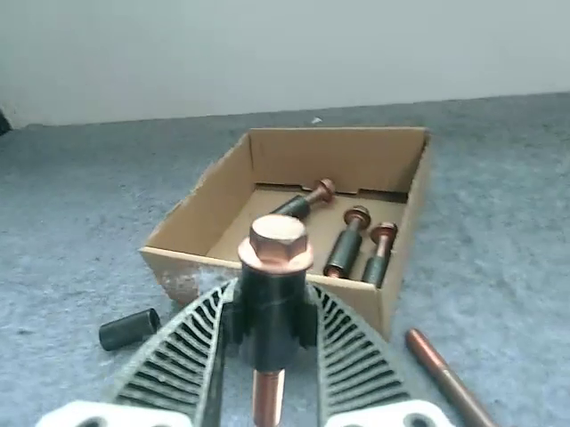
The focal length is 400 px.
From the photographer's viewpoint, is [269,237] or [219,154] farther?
[219,154]

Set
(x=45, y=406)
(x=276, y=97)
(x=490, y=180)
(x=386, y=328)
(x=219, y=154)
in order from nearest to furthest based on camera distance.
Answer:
1. (x=386, y=328)
2. (x=45, y=406)
3. (x=490, y=180)
4. (x=219, y=154)
5. (x=276, y=97)

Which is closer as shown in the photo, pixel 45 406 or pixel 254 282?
pixel 254 282

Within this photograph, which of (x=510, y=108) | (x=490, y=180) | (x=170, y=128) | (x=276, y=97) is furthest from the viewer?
(x=170, y=128)

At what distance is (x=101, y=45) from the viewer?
0.517 meters

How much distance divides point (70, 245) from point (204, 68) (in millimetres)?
258

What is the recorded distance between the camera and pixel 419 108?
41.9 cm

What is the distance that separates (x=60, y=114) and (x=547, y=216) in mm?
655

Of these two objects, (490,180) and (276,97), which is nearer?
(490,180)

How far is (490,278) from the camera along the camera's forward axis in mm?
240

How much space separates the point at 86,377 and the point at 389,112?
0.358m

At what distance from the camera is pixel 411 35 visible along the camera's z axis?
15.57 inches

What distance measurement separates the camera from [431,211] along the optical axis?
0.972 feet

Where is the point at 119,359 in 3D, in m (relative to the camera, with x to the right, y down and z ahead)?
(-0.111, 0.092, 0.255)

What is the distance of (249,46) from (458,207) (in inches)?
11.77

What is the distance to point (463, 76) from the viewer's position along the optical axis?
1.327 ft

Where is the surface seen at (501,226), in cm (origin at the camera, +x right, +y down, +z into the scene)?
(13.8, 0.8, 27.0)

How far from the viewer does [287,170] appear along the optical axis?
34.4 cm

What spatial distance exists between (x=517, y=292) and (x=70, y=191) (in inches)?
17.47

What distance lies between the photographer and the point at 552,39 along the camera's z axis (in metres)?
0.360

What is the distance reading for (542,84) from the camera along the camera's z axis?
385 millimetres

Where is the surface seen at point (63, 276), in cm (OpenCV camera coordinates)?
(-19.2, 5.2, 33.5)

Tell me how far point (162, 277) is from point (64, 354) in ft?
0.279
